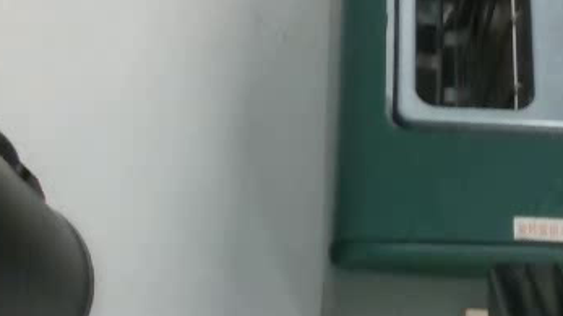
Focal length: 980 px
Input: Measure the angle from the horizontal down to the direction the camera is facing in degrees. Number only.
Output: 66
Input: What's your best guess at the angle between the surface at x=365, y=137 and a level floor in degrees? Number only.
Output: 9
